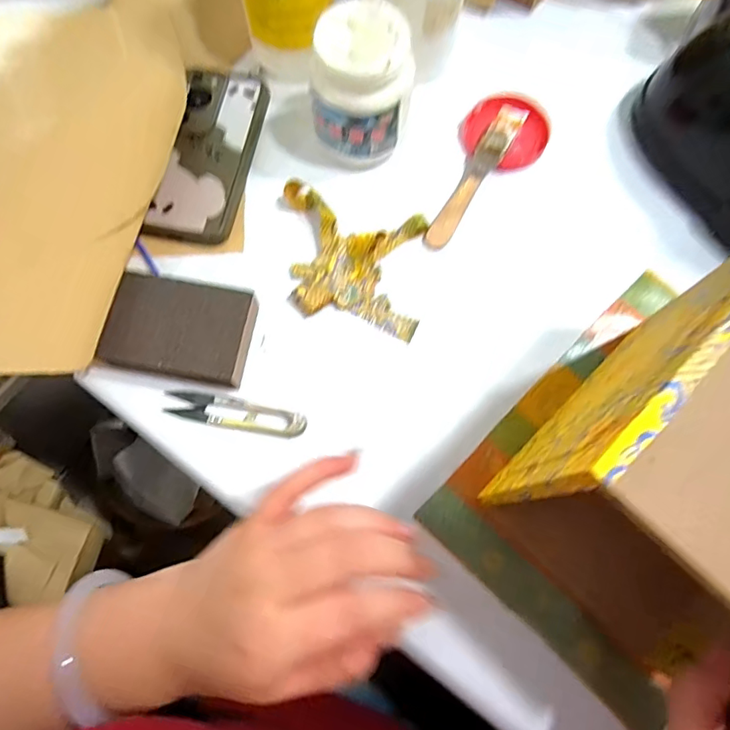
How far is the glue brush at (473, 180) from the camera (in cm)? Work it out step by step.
Edges: (518, 108), (428, 248)
Real span across the view ~ 13.7 cm
Apparent span = sqrt((518 - 428)**2 + (248 - 108)**2) = 166 px
Focal length ~ 510 px
Distance from the camera = focal length * real span / apparent span = 510 * 13.7 / 166 = 42.1 cm
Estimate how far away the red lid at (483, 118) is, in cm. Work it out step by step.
Edges: (458, 132), (550, 132)
Real span across the view ~ 7.9 cm
Apparent span = 550 - 458 = 92 px
Distance from the camera = focal length * real span / apparent span = 510 * 7.9 / 92 = 43.8 cm
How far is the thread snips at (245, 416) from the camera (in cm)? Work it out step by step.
Edges: (165, 393), (306, 418)
Real span across the view ~ 10.2 cm
Apparent span = sqrt((306 - 165)**2 + (418 - 393)**2) = 143 px
Distance from the camera = focal length * real span / apparent span = 510 * 10.2 / 143 = 36.4 cm
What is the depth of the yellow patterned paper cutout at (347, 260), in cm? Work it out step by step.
Edges: (282, 192), (427, 231)
Real span across the view ~ 11.6 cm
Apparent span = sqrt((427 - 282)**2 + (231 - 192)**2) = 150 px
Distance from the camera = focal length * real span / apparent span = 510 * 11.6 / 150 = 39.4 cm
